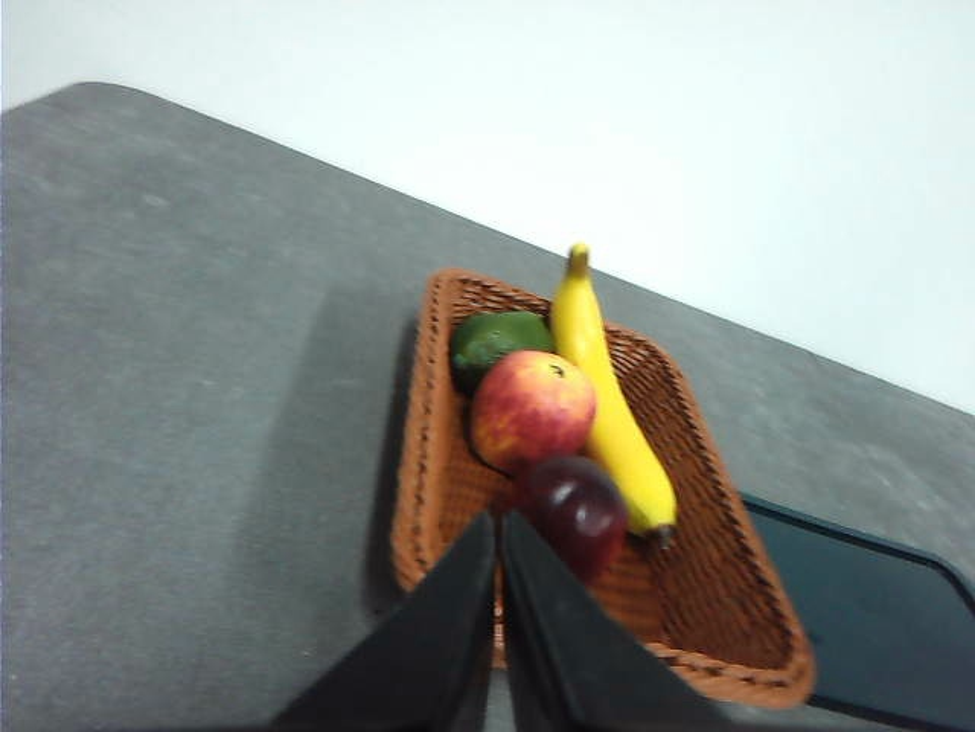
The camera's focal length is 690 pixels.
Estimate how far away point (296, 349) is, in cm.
43.5
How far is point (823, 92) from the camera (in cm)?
67.9
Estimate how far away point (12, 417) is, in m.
0.31
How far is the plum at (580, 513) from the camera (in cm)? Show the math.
Real size ≈ 5.6 cm
Edge pixels: (535, 464), (616, 552)
Size in the image = sqrt((616 - 535)^2 + (552 - 464)^2) = 120 px
Depth = focal length * real size / size in the image = 690 * 5.6 / 120 = 32.2 cm
